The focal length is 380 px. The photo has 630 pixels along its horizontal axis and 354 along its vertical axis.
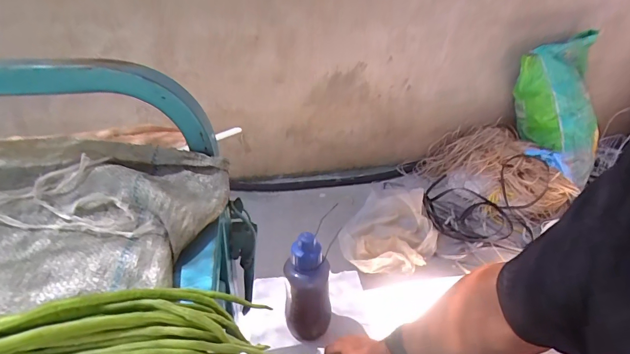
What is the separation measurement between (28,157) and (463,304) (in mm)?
524

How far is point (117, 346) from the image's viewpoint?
250 mm

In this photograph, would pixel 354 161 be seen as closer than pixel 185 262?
No

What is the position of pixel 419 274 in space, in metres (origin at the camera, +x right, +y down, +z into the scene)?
(0.415, 0.388, 1.518)

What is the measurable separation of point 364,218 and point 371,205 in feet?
0.30

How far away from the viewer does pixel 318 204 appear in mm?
2001

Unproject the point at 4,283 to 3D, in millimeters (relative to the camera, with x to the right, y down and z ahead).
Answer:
(-244, 84, 301)

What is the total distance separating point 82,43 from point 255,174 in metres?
1.09

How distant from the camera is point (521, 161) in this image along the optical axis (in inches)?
76.56

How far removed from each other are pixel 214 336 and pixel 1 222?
250 mm

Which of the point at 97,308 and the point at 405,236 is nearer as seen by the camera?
the point at 97,308

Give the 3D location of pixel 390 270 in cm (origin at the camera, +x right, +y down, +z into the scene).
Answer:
(29.7, 37.1, 151.3)

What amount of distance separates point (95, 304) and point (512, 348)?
0.38 metres

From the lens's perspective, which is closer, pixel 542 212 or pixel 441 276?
pixel 441 276

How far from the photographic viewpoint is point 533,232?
5.762ft

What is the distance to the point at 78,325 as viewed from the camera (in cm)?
24.6

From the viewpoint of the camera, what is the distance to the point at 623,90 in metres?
2.24

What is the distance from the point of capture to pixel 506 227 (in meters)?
1.78

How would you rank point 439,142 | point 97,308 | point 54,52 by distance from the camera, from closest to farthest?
1. point 97,308
2. point 54,52
3. point 439,142

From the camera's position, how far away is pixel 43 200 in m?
0.39

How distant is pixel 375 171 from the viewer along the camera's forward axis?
7.466 feet

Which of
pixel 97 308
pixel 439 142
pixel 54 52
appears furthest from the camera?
pixel 439 142

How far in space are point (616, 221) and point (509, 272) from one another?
128mm
